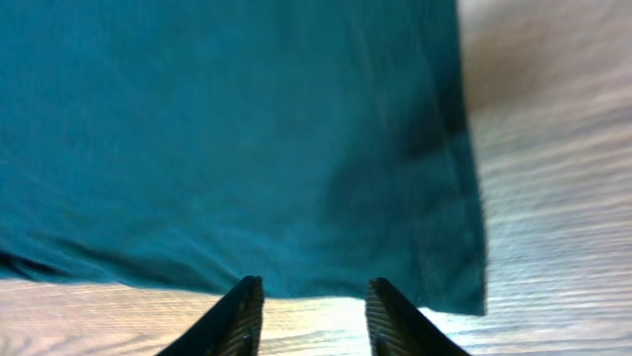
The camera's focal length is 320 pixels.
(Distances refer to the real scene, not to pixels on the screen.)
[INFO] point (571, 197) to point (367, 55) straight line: 0.088 m
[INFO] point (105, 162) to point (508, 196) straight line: 0.197 m
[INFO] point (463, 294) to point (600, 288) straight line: 0.049 m
